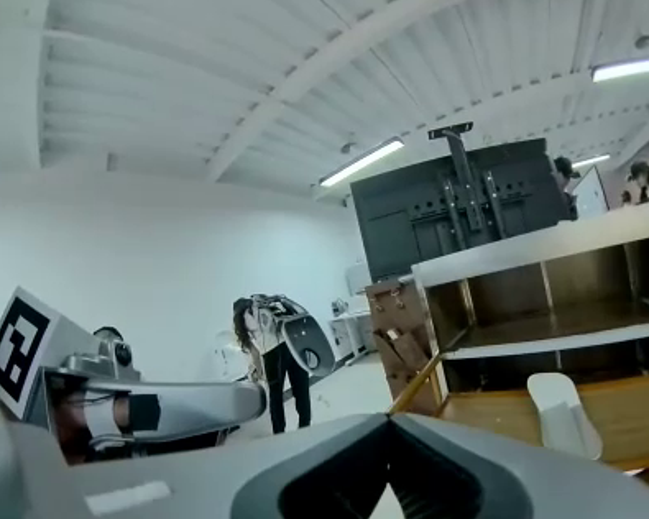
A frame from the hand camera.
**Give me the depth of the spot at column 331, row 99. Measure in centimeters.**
Maybe 235.2 centimeters.

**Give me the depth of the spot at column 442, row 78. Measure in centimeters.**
Maybe 213.6 centimeters.

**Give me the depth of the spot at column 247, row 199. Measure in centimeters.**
Maybe 330.9 centimeters.

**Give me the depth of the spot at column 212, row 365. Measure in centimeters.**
Maybe 246.0 centimeters.

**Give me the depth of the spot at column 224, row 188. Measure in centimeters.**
Maybe 314.3 centimeters.

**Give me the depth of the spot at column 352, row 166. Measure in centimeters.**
Maybe 283.6 centimeters.

